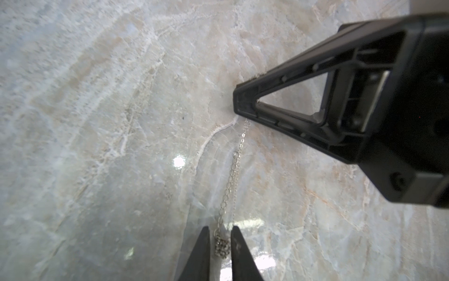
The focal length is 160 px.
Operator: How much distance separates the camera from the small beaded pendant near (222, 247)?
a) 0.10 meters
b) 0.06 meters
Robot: a
